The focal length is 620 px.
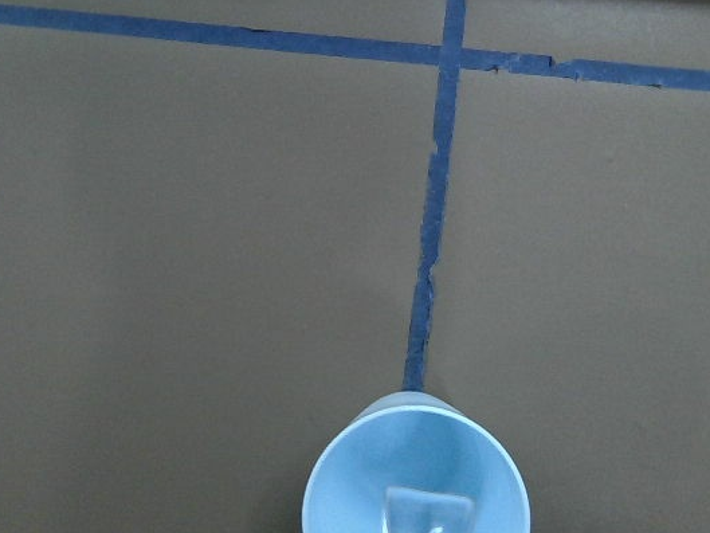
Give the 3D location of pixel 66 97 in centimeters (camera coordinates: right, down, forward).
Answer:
(-14.3, -8.4, 30.9)

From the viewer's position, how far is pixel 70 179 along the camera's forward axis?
308 mm

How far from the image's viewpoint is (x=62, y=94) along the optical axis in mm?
309

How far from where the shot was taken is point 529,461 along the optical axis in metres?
0.290

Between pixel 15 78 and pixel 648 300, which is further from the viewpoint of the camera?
pixel 15 78

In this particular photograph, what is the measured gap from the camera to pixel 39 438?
0.306 meters

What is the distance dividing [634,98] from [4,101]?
30.7 centimetres

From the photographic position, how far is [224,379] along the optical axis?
30.1cm

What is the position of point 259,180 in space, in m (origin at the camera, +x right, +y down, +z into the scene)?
(-0.046, -0.042, 0.301)

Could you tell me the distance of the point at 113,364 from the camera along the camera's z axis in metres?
0.305

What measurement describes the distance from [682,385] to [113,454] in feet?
0.889

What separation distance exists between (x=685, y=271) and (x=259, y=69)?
0.224 meters

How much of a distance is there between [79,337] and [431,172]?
18.8cm

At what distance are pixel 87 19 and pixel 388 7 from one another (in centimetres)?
14.9

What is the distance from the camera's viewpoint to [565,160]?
0.290 meters

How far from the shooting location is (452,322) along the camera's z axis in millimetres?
293

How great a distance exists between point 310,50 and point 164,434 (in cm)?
19.8

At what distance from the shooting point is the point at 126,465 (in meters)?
0.303

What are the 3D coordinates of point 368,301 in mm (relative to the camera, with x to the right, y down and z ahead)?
(6, 17, 296)
